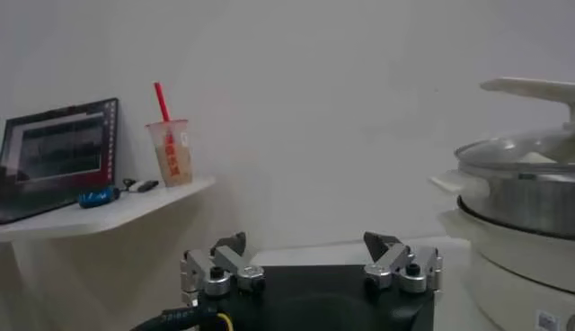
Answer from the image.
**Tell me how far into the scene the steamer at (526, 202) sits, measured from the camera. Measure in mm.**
Approximately 286 millimeters

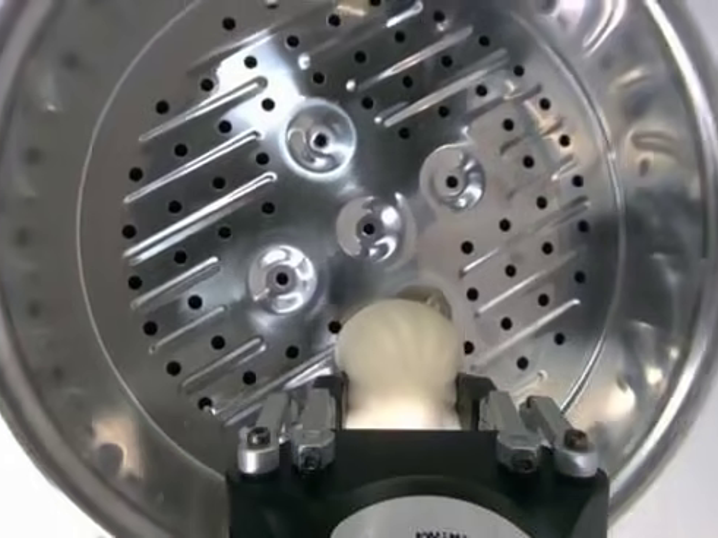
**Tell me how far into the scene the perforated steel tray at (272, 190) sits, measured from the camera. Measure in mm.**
Approximately 247 millimeters

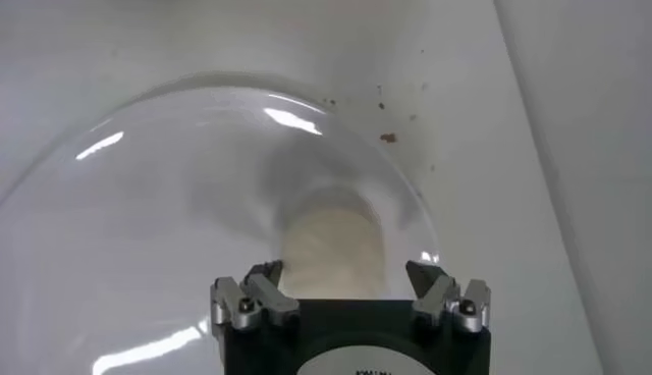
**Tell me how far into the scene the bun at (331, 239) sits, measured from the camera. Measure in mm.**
Approximately 264 millimeters

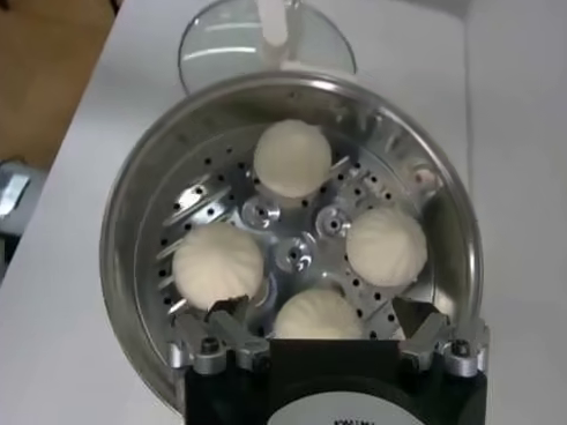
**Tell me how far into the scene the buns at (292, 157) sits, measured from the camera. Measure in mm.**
Approximately 345 millimeters

